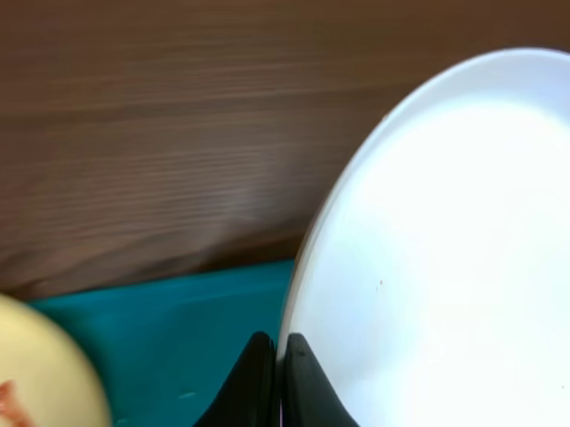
If I drew a straight line from the spot at pixel (17, 377) to the spot at pixel (36, 363), how long would it be, in inches?
0.5

Looking at this photo, would you say the spot at pixel (550, 43) is nearer to the camera than the spot at pixel (141, 189)? Return a boolean.
false

Please determine how far apart the spot at pixel (550, 43) and the spot at pixel (61, 174) are. Measure in inches.
17.3

Can you tell how far the spot at pixel (17, 377) is from the camera, in inches?
8.5

Estimate the distance between the camera and the spot at pixel (61, 174). Measure in inches.
9.6

